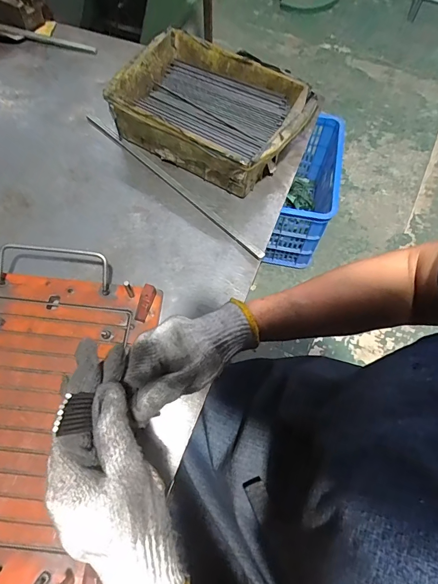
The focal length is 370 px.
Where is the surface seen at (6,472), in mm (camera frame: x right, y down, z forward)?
(-212, 180, 372)

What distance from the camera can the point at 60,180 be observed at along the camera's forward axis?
0.537 metres

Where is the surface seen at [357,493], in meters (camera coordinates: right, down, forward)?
(0.089, 0.130, 0.240)

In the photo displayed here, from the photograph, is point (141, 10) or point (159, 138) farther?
point (141, 10)

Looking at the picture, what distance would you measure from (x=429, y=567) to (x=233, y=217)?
42.0cm

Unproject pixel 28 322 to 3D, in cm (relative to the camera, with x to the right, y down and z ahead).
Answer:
(-22.2, 3.6, 43.5)

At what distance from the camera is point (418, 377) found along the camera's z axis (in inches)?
9.72

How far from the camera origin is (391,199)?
1.406 meters

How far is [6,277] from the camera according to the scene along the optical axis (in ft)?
1.499

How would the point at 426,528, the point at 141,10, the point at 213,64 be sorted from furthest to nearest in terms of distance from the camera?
the point at 141,10
the point at 213,64
the point at 426,528

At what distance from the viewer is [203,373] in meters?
0.314

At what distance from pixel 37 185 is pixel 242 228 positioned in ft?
0.996

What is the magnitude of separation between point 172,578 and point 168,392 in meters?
0.123

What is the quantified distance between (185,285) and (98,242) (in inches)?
5.21

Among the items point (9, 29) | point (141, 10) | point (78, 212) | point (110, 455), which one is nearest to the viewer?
point (110, 455)

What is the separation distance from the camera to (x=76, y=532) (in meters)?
0.218

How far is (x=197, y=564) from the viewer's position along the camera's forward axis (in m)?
0.500

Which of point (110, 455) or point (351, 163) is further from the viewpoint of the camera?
point (351, 163)

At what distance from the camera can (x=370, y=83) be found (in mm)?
1729

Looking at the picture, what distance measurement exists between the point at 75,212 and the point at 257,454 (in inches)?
15.90

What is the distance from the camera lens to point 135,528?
0.221 m

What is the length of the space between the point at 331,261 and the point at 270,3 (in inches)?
67.70

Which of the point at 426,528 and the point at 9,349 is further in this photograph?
the point at 9,349
